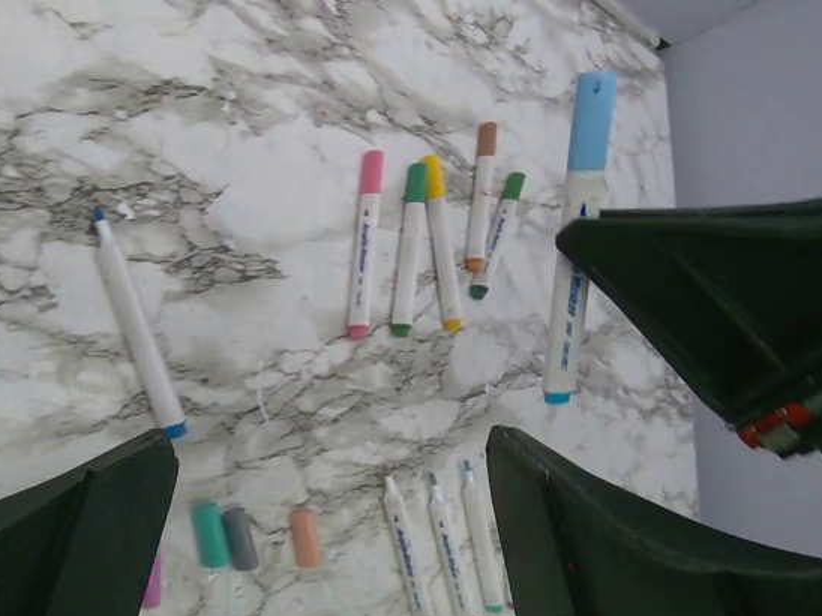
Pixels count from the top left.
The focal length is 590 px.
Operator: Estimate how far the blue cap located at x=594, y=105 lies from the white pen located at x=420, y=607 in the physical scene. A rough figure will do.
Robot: 302 millimeters.
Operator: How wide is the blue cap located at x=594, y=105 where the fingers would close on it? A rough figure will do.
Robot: 12 millimeters.
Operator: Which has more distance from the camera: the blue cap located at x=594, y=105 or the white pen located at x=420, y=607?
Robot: The white pen.
